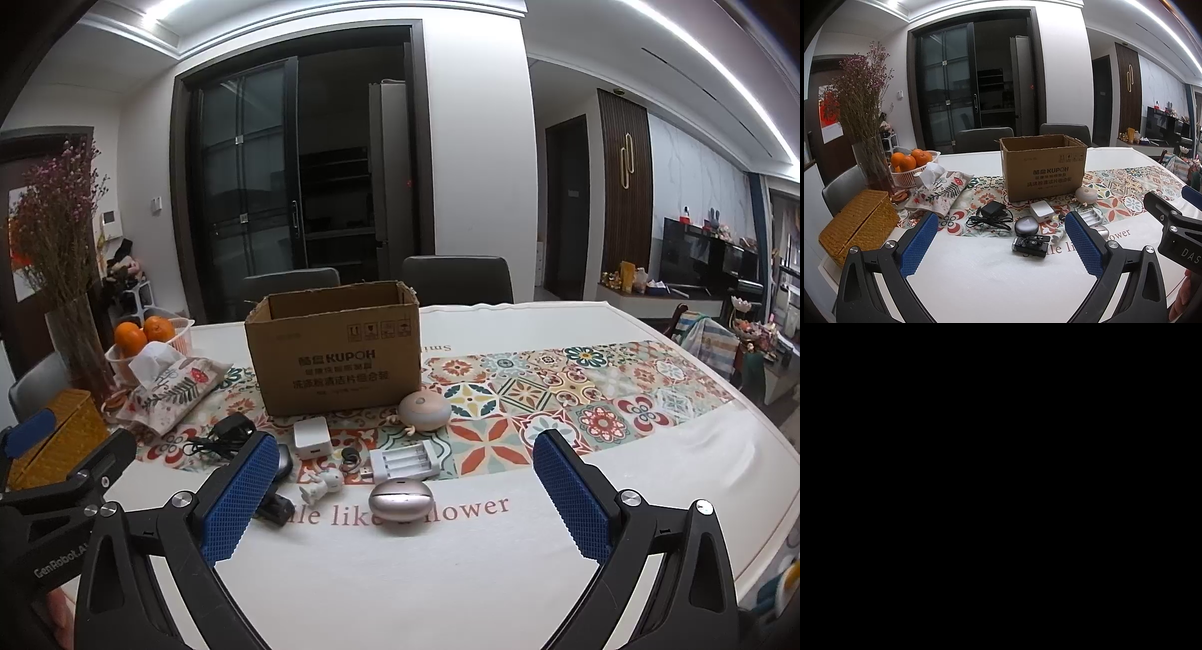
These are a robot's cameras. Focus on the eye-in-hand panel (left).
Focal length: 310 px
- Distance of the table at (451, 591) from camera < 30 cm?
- Yes
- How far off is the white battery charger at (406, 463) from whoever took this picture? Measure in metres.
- That's 0.336 m.
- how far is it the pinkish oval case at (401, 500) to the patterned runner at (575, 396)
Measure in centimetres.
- Around 32.9 cm.
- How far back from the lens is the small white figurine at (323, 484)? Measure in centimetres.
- 28.7 cm.
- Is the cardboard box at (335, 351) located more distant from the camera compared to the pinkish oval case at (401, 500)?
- Yes
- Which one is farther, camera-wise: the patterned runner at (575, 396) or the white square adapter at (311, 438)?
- My answer is the patterned runner.
